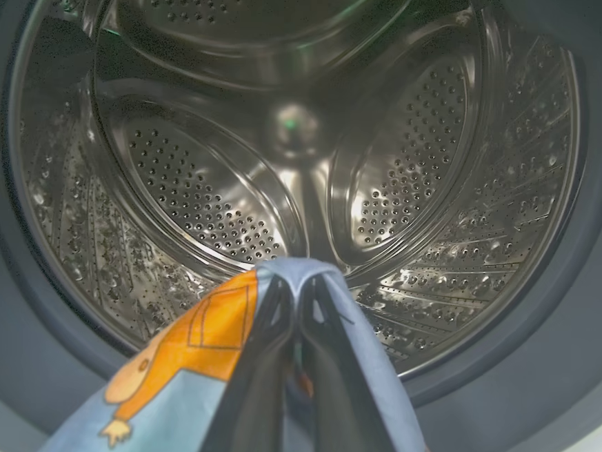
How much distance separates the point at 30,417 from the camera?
0.545 feet

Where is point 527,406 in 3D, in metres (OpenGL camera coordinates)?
(0.114, -0.091, -0.170)

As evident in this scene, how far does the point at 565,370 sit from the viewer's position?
6.14 inches

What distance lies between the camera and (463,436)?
0.190 meters

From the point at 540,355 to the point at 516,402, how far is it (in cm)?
2.7

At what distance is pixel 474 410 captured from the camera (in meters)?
0.191

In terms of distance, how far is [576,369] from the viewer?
15.4 cm

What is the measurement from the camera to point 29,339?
191 mm

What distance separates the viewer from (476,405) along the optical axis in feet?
0.630

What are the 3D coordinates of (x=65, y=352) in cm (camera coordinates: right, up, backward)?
(-14.5, -7.8, -21.0)

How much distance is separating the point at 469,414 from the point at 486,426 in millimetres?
11

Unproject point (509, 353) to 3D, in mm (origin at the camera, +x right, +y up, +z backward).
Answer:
(116, -71, -189)

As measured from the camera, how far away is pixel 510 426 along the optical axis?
0.175m

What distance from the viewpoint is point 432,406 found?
0.211 meters

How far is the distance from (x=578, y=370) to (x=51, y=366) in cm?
27.4
